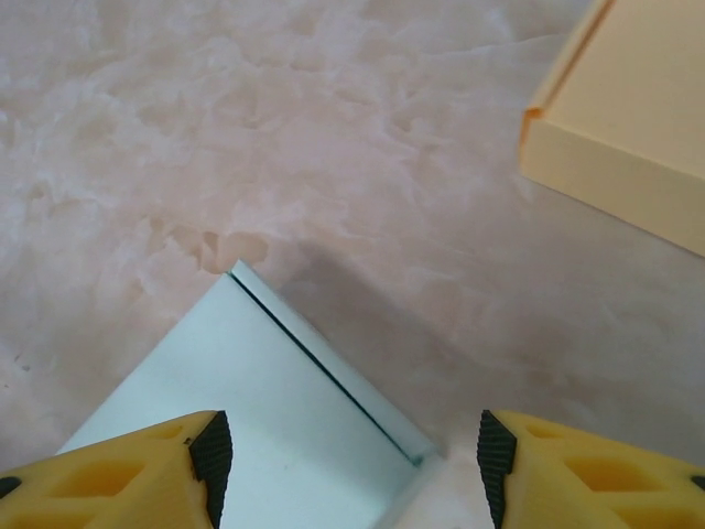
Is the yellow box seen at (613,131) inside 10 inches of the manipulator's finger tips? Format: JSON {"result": true}
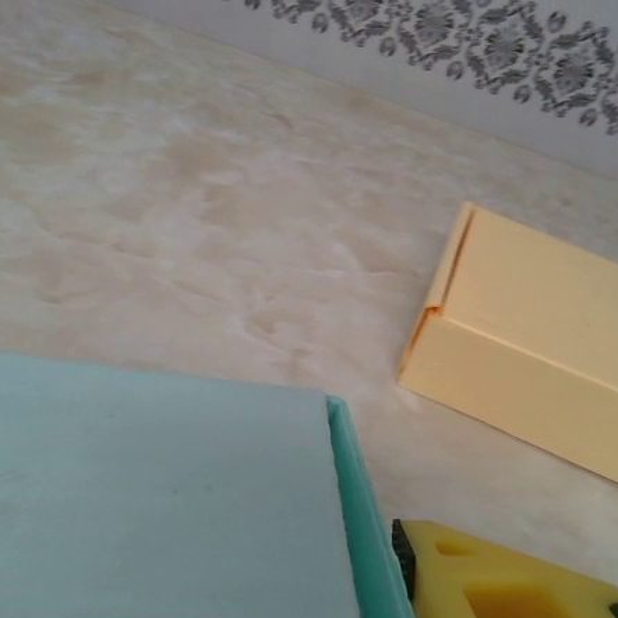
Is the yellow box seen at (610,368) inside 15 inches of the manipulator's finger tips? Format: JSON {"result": true}
